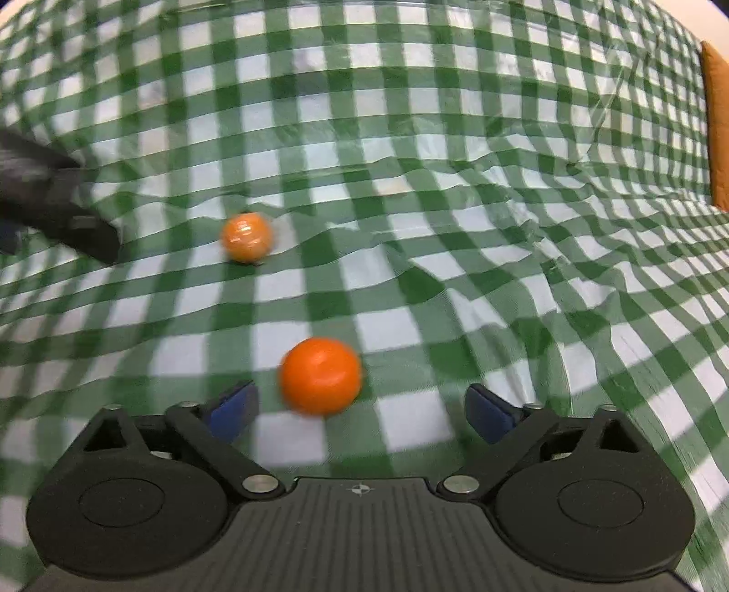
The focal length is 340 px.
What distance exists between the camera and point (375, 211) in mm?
292

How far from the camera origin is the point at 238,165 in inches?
12.35

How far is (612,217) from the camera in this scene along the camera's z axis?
0.311 metres

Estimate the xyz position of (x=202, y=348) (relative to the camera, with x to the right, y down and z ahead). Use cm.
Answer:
(-9.4, 2.4, 18.3)

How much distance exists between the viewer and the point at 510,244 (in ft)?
0.863

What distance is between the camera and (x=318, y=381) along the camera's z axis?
0.146m

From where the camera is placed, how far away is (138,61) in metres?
0.243

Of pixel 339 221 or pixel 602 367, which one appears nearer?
pixel 602 367

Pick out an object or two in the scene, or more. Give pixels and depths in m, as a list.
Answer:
- paler orange fruit (247, 238): 0.237 m
- green-and-white checked cloth (410, 137): 0.340 m

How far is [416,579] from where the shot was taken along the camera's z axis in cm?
3.6

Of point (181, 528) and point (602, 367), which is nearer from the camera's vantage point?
point (181, 528)

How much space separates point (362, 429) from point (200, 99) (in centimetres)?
35.6

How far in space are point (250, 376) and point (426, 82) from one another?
1.146 feet

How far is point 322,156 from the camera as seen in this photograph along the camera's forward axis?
329mm

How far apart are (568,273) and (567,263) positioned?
0.015m

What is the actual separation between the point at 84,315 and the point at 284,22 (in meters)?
0.347

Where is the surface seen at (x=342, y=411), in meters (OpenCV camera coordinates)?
(-0.010, 0.049, 0.156)

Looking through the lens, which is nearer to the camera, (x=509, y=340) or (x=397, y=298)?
(x=509, y=340)
